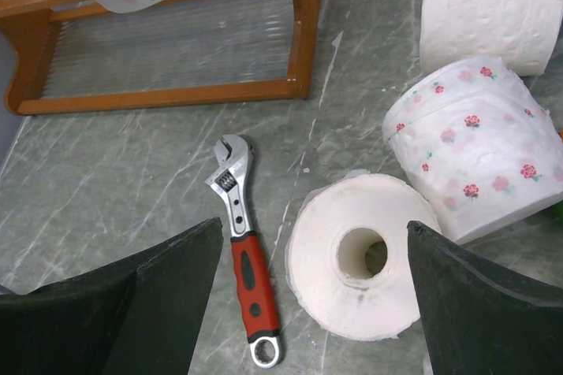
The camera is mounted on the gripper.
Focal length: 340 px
**Tell me how far the end effector's fingertips are from the upright plain white roll at column 355, row 258.**
11.5 cm

**Could you estimate how far the printed roll at column 482, row 147 is from the fingertips of the gripper?**
14.2 cm

